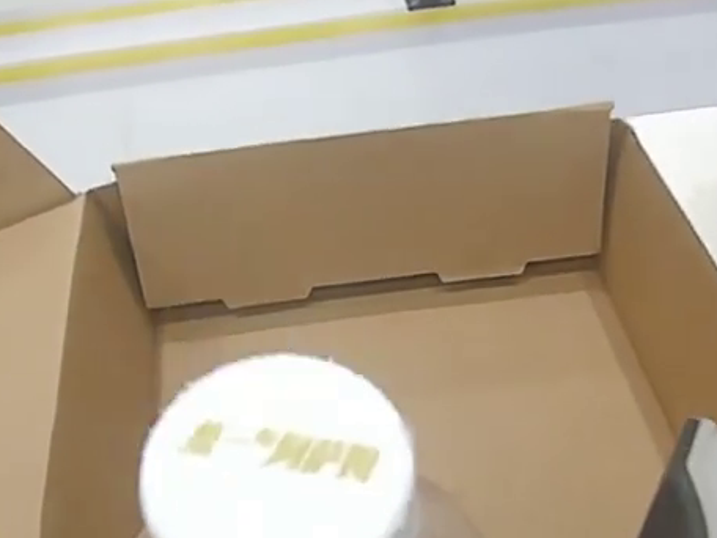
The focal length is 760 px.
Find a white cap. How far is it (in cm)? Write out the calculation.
Pixel: (282, 467)
Endpoints: (143, 515), (409, 515)
Span in the image = 409 - 143 = 266 px
Real span ≈ 2.7 cm
Depth = focal length × real span / span in the image = 760 × 2.7 / 266 = 7.7 cm
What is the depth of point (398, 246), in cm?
32.2
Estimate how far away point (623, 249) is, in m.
0.304
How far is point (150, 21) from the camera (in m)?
2.145
